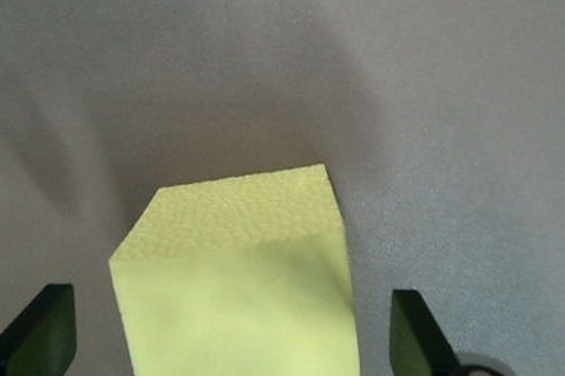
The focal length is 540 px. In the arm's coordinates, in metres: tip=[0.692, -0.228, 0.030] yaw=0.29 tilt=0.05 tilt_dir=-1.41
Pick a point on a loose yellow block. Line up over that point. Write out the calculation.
Loose yellow block: pixel (236, 308)
Going straight down, the gripper lands at: (233, 316)
Offset right in the image ~ 0.002 m
Offset up in the image ~ 0.018 m
Image right, in the arm's axes = (cos(yaw), sin(yaw)) = (cos(0.29), sin(0.29)) = (0.958, 0.286)
Image up, in the arm's axes = (-sin(yaw), cos(yaw)) = (-0.286, 0.958)
Move = offset right * image right + offset up * image up = 0.002 * (0.958, 0.286) + 0.018 * (-0.286, 0.958) = (-0.003, 0.018) m
Goal = tip + move = (0.692, -0.228) + (-0.003, 0.018) = (0.689, -0.210) m
Length of the move = sqrt((-0.003)**2 + 0.018**2) = 0.018 m
Lined up to begin with (within 0.02 m)? 0.018 < 0.02, so yes
